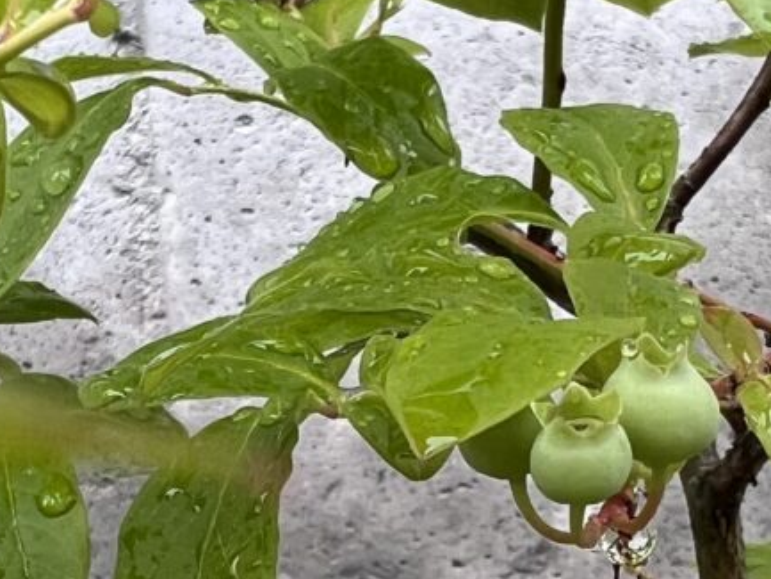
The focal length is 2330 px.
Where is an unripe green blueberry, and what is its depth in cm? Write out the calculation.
Location: (665, 405)
Endpoints: (634, 342), (689, 458)
Apparent span = sqrt((689 - 634)^2 + (458 - 342)^2) = 128 px
Physical span ≈ 1.2 cm
Distance = focal length * physical span / apparent span = 2330 * 1.2 / 128 = 21.8 cm
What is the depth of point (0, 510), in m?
0.26
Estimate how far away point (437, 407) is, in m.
0.18
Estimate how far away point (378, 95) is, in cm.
25.6
